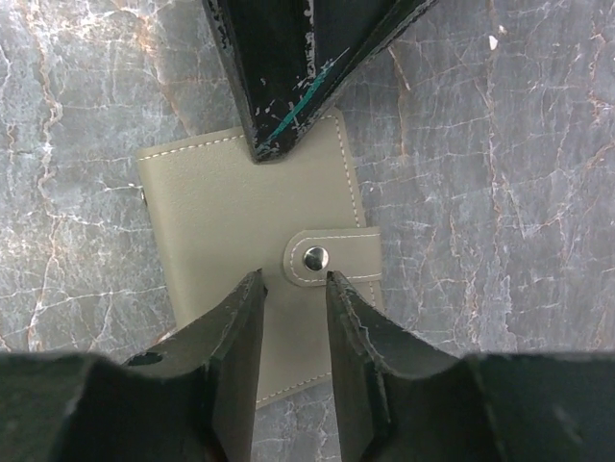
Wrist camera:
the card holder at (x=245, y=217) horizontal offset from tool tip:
Left by 1.8 cm
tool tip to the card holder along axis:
2.1 cm
